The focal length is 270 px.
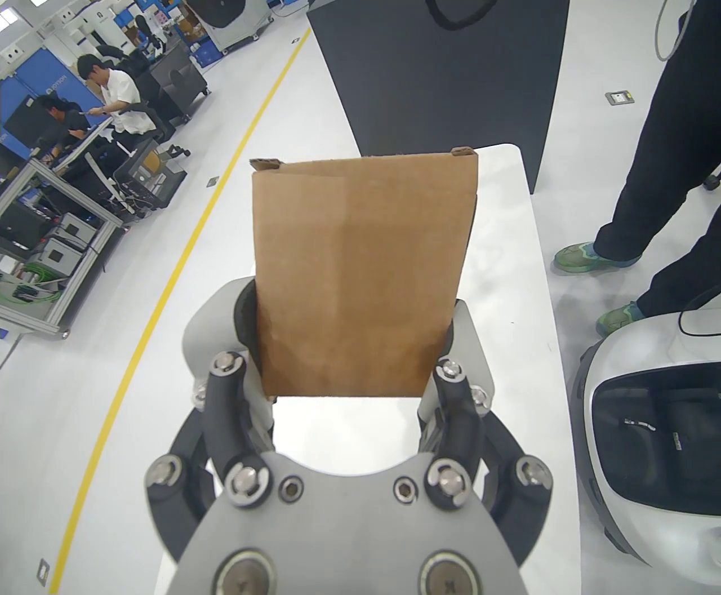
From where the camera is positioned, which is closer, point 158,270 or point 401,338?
point 401,338

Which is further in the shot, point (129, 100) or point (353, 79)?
point (129, 100)

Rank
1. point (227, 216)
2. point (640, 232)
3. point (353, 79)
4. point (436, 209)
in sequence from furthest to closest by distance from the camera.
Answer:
1. point (227, 216)
2. point (353, 79)
3. point (640, 232)
4. point (436, 209)

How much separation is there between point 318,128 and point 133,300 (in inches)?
79.42

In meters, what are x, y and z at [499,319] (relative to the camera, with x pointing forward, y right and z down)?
(0.399, 0.220, 0.027)

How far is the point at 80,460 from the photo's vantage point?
4.927ft

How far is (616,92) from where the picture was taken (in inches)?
52.25

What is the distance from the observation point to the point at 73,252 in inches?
87.52

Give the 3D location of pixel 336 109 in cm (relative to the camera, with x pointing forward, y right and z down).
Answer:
(221.9, -13.1, -162.0)

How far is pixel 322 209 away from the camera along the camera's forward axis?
95mm

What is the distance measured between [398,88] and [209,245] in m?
1.66

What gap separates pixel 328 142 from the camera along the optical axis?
80.28 inches

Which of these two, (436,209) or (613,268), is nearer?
(436,209)

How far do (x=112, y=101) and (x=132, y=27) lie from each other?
2.17m

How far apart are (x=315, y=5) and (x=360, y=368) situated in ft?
3.81

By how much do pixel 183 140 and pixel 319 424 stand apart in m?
4.10

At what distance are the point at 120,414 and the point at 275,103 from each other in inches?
118.70

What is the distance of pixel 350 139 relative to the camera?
1.97m

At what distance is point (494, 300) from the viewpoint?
1.359 feet

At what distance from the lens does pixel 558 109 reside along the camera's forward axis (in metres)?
1.42

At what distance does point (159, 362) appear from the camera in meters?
1.62

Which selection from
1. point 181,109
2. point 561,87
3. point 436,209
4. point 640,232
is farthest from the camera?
point 181,109

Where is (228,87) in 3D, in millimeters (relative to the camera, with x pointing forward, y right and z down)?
(3517, -1683, -2917)
